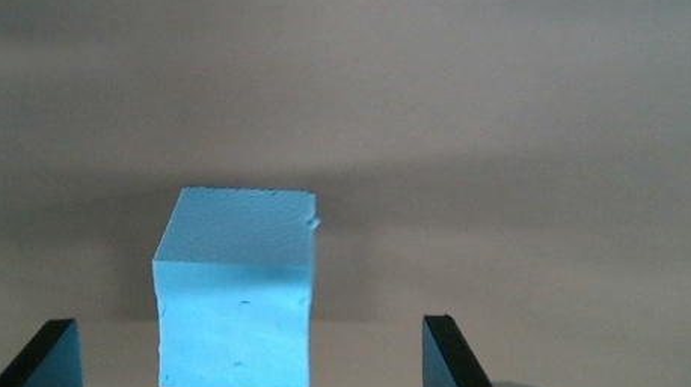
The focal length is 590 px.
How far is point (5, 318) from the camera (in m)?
0.297
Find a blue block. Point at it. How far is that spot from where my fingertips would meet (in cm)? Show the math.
Where the fingertips would meet: at (252, 329), depth ≈ 16.4 cm
Blue block: at (234, 256), depth ≈ 21.2 cm
Ahead = object depth − fingertip depth = 21.2 − 16.4 = 4.8 cm
Right of the fingertips ≈ -1.0 cm
Down from the fingertips ≈ -0.9 cm
Total distance = √(ahead² + right² + down²) = √(4.8² + (-1.0)² + (-0.9)²) = 5.0 cm
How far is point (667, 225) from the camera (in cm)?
25.6
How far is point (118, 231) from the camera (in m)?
0.274
